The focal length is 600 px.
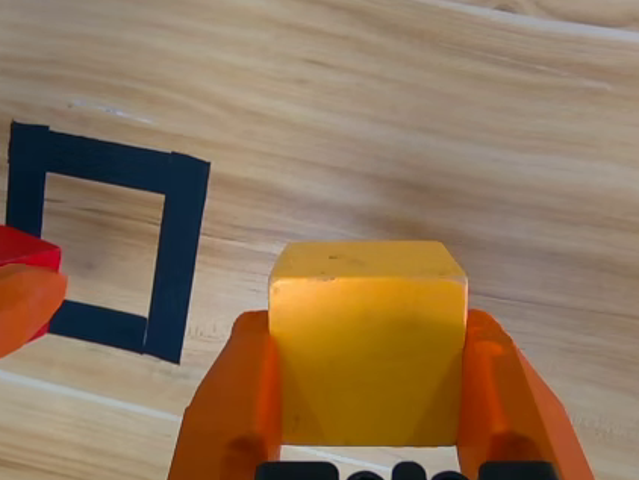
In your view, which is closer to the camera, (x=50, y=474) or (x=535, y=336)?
(x=535, y=336)

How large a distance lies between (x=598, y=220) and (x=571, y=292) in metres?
0.03

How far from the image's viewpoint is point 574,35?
25.4 centimetres

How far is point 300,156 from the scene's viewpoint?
10.94 inches

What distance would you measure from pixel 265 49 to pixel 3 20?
128mm

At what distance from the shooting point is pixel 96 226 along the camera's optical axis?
11.73 inches

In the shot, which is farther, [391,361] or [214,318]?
[214,318]

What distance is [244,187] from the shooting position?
11.17 inches

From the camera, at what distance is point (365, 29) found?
26.8cm

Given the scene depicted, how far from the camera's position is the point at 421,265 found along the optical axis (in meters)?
0.13

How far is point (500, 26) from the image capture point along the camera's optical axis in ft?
0.85

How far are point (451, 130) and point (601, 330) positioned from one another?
113mm

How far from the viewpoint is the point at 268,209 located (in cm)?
28.3

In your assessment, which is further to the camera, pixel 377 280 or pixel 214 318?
pixel 214 318

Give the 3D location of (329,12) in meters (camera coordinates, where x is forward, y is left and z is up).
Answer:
(0.270, -0.005, 0.099)

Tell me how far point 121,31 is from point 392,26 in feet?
0.41

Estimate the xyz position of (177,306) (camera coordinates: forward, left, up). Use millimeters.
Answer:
(295, 70, -33)

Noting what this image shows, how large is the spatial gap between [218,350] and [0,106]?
0.16 meters

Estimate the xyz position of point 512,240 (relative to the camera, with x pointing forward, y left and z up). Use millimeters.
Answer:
(266, -87, 0)

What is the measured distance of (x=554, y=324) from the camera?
266 millimetres

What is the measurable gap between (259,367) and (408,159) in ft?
0.57

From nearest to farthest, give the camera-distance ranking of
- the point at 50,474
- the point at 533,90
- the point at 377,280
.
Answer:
1. the point at 377,280
2. the point at 533,90
3. the point at 50,474

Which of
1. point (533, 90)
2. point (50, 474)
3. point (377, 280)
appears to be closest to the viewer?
point (377, 280)
